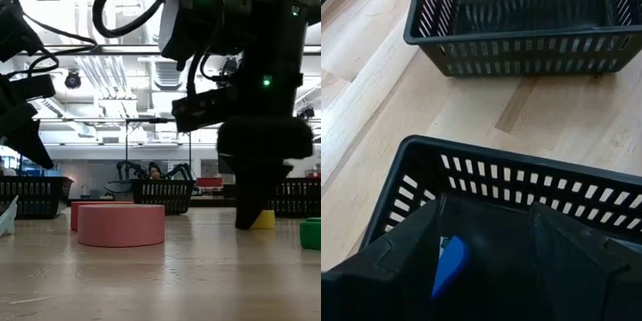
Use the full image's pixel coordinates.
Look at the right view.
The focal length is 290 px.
nearer the camera, pixel [378, 12] or pixel [622, 235]:
pixel [622, 235]
viewer distance to pixel [416, 15]:
8 inches
how much farther pixel [363, 49] is than pixel [561, 296]:
7 inches
pixel [521, 135] distance from lens:
8 inches
